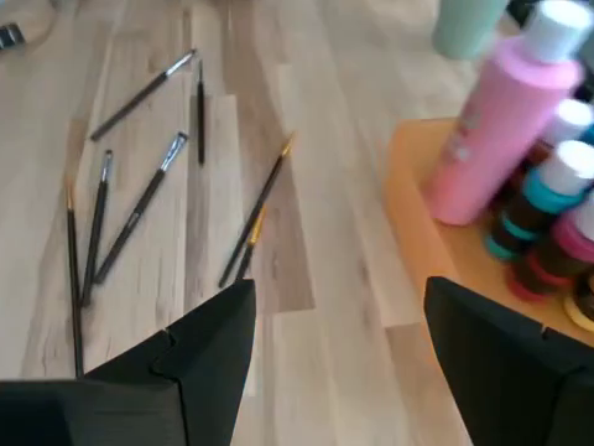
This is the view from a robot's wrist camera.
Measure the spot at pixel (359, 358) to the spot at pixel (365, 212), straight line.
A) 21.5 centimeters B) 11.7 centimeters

B

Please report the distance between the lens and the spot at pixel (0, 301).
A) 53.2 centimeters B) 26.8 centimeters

B

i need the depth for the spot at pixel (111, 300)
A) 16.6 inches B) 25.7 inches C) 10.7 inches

C

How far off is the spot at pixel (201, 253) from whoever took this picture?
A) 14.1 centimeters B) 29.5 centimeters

B

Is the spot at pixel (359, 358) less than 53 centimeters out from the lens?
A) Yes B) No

A

